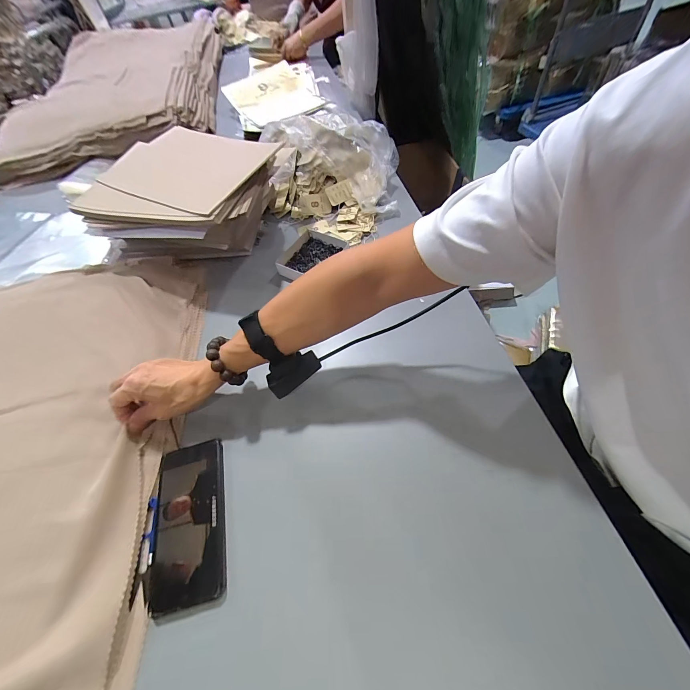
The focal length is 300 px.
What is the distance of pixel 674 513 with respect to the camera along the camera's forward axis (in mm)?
291

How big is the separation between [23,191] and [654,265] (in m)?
1.375

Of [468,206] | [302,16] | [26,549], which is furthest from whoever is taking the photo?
[302,16]

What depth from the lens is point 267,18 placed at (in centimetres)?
142.4

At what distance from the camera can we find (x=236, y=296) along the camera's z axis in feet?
1.811

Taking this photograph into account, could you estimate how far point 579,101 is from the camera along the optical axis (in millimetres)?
1946

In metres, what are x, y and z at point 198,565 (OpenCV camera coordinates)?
(-0.156, 0.235, 0.319)

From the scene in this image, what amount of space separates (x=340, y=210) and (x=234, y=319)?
12.52 inches

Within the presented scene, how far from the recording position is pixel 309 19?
1.330 m

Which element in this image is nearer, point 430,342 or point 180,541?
point 180,541

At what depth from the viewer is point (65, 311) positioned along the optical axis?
48.6 cm

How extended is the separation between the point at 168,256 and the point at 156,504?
1.531 feet

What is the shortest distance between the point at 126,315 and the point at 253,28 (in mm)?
1812

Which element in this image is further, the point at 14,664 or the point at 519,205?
the point at 14,664

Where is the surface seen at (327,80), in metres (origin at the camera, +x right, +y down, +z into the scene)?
(-0.063, -0.983, 1.113)

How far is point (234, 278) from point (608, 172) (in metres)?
0.539

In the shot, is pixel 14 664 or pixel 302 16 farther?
pixel 302 16

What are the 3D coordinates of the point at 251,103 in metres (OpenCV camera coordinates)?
(-0.306, -0.790, 0.980)

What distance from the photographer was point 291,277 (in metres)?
0.544

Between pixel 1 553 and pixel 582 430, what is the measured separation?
0.710 m

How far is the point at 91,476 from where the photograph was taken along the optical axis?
13.97 inches

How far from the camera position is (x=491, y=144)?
2013 millimetres

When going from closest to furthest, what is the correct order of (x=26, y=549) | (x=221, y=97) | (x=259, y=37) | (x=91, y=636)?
1. (x=91, y=636)
2. (x=26, y=549)
3. (x=221, y=97)
4. (x=259, y=37)
